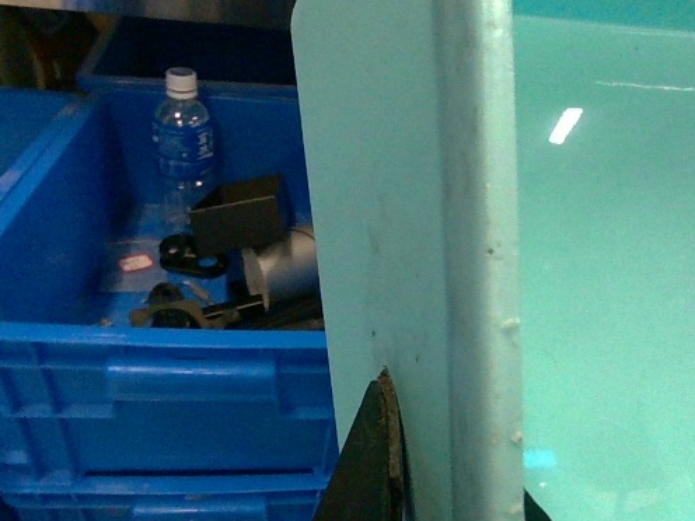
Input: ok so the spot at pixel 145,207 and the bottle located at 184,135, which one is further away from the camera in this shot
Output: The spot at pixel 145,207 sits farther back.
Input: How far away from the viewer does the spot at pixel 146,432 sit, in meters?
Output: 0.39 m or so.
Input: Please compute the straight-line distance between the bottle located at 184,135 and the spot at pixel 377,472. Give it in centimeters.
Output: Straight line: 59 cm.
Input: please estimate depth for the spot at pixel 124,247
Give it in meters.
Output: Maybe 0.65 m.
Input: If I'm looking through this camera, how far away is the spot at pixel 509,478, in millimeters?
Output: Approximately 60 mm.
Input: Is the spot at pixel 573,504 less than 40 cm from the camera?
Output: yes
